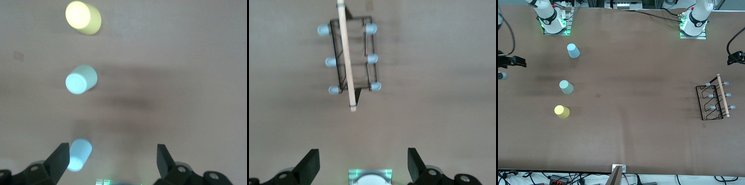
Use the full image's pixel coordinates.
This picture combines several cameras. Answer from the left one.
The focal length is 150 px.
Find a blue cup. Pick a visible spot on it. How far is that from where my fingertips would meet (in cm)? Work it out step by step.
Where the fingertips would meet: pixel (114, 147), depth ≈ 16.4 cm
Blue cup: pixel (79, 154), depth ≈ 46.5 cm
Forward = object depth - fingertip depth = 46.5 - 16.4 = 30.1 cm
Right of the fingertips ≈ -13.0 cm
Down from the fingertips ≈ 13.2 cm
Total distance = √(forward² + right² + down²) = √(30.1² + (-13.0)² + 13.2²) = 35.3 cm
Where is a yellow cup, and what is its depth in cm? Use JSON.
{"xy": [83, 17], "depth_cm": 33.1}
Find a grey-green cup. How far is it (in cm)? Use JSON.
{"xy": [80, 79], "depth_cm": 37.5}
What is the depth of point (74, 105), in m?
0.493
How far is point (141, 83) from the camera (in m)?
0.459
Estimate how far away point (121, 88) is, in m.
0.466
